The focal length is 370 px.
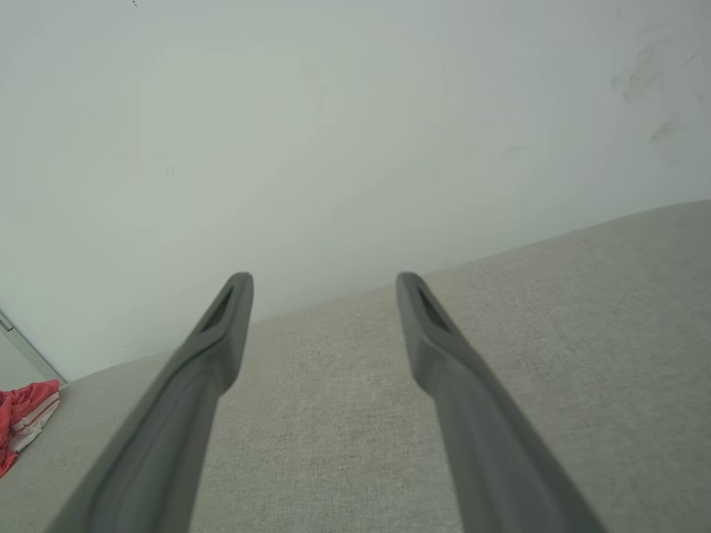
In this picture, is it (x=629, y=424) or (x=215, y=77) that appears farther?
(x=215, y=77)

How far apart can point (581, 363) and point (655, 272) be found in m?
0.13

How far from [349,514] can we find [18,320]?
103.3 centimetres

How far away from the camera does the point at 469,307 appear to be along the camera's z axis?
0.37 meters

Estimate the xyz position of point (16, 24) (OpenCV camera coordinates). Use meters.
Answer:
(-0.575, -0.415, 0.529)

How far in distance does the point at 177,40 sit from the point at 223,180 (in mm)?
227

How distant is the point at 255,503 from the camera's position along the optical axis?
0.842 feet

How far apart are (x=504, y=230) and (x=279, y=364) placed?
17.30 inches

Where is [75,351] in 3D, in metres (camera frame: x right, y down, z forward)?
(-0.713, 0.218, 0.846)

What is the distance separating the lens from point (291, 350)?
1.352 ft

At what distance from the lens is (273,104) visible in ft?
1.84

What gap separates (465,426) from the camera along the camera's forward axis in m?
0.07

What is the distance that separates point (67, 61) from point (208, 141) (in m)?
0.28

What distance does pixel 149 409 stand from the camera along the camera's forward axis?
0.204 ft

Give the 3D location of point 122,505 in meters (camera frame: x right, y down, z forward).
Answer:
(-0.034, 0.035, 0.049)

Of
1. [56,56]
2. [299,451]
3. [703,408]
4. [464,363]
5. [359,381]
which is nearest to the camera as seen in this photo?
[464,363]

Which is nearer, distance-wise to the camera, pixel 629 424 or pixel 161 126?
pixel 629 424

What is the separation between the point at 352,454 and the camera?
0.871 ft

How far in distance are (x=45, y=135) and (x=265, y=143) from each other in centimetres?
43.1

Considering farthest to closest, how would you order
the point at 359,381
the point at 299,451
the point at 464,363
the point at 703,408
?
the point at 359,381 → the point at 299,451 → the point at 703,408 → the point at 464,363

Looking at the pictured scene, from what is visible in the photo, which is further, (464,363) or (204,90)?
(204,90)

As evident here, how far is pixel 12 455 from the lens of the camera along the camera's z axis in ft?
1.38

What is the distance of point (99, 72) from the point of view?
0.56m
